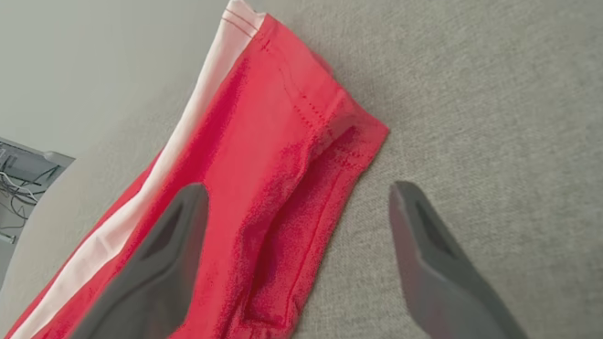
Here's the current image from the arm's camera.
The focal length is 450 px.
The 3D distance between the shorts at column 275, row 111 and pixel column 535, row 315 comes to 132 mm.
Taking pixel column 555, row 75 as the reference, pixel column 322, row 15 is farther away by 113 mm.
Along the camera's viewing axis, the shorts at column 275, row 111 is 214 mm out.
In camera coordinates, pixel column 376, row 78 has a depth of 211 mm.
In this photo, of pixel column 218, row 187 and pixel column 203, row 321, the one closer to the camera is pixel column 203, row 321.
